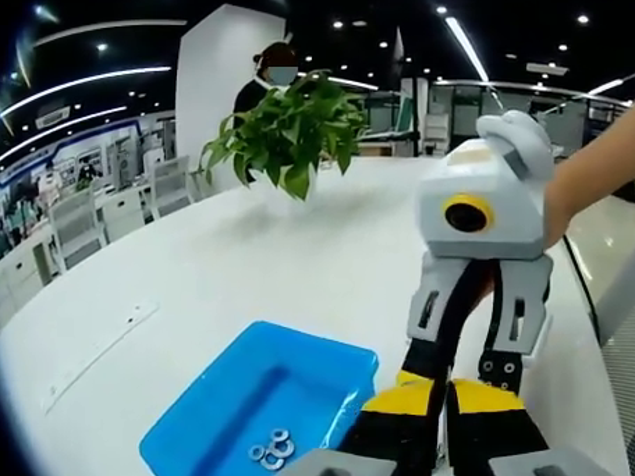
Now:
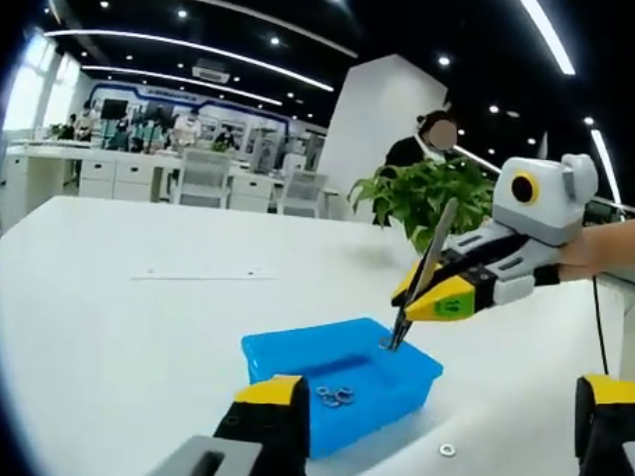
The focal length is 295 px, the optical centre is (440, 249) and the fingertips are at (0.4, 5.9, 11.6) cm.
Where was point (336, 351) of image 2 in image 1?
[245, 384]
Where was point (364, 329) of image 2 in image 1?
[263, 336]
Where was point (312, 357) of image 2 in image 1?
[220, 412]
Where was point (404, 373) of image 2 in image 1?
[334, 377]
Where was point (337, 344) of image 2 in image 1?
[243, 374]
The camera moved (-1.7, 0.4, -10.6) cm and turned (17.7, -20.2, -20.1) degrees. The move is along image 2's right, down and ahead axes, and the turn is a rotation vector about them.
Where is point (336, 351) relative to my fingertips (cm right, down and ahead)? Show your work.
Same point in image 1: (245, 384)
Lens distortion: large, but it has little effect on this depth
With the camera's turn undone = (245, 384) rotated by (-17.7, 20.2, 20.1) degrees = (305, 412)
Disparity in y = 412 - 351 = 61 px
Pixels from centre = 412 - 249 = 163 px
Depth = (focal length * move down - pixels from centre * move ahead) / disparity = (295 * 0.4 - 163 * (-10.6)) / 61 = (118 - (-1727.8)) / 61 = 1845.8 / 61 = 30.3 cm
Right of the camera ≈ -11.7 cm
Down from the camera ≈ 11.5 cm
Offset = (right, down, depth) - fingertips = (-11.7, 11.5, 30.3) - (0.4, 5.9, 11.6) = (-12.1, 5.6, 18.7) cm
Between the fingers? no
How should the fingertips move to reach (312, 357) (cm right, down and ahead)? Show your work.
Same point in image 1: (220, 412)
Lens distortion: large, but it has little effect on this depth
With the camera's turn undone = (220, 412) rotated by (-17.7, 20.2, 20.1) degrees = (275, 428)
Disparity in y = 428 - 357 = 71 px
Pixels from centre = 428 - 249 = 179 px
Depth = (focal length * move down - pixels from centre * move ahead) / disparity = (295 * 0.4 - 179 * (-10.6)) / 71 = (118 - (-1897.4)) / 71 = 2015.4 / 71 = 28.4 cm
Right of the camera ≈ -14.0 cm
Down from the camera ≈ 11.8 cm
Offset = (right, down, depth) - fingertips = (-14.0, 11.8, 28.4) - (0.4, 5.9, 11.6) = (-14.4, 5.9, 16.8) cm
Between the fingers? no
